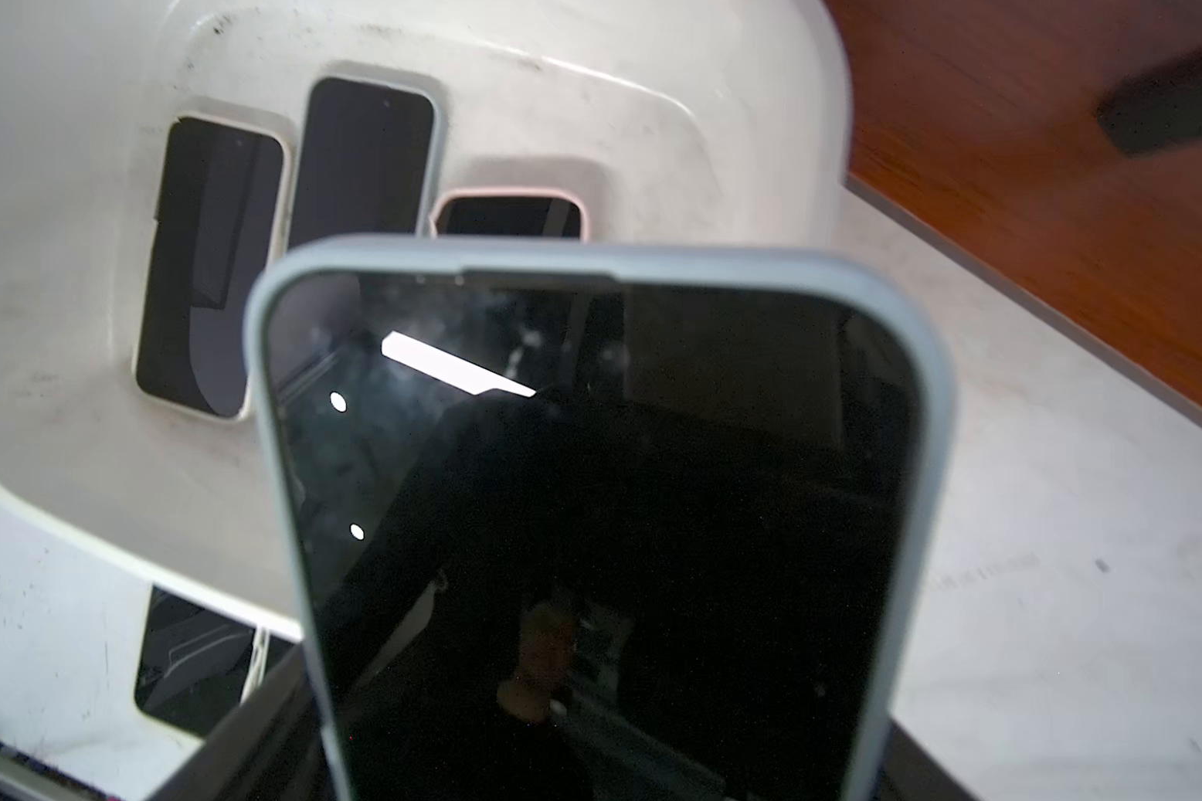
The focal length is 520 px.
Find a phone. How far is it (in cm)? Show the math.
Location: (371, 123)
Opposite edges: (300, 160), (428, 180)
Size in pixels = √((428 − 300)² + (180 − 160)²) = 130 px
True size ≈ 7.2 cm
Distance = focal length × true size ÷ size in pixels = 520 × 7.2 ÷ 130 = 28.8 cm
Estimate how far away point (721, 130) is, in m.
0.244
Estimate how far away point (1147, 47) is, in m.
0.214
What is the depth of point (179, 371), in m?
0.293
